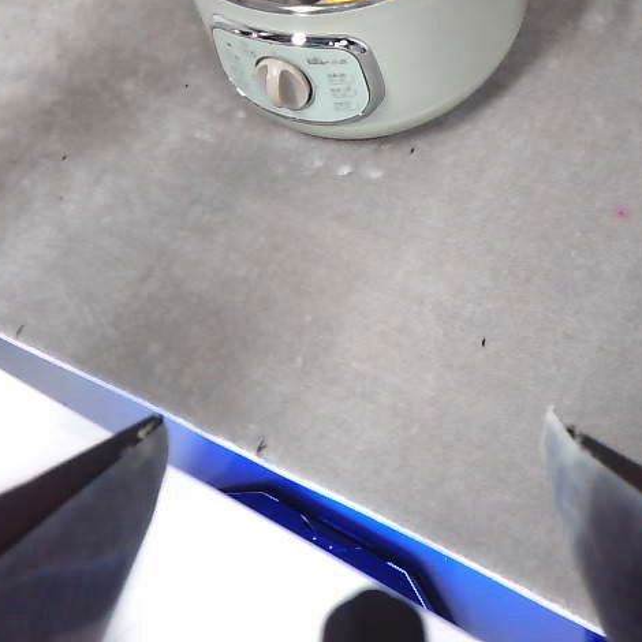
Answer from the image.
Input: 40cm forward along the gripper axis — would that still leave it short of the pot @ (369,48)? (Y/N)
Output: N
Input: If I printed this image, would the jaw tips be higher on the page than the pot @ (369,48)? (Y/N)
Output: N
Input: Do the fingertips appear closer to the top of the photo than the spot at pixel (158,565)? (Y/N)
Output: Y
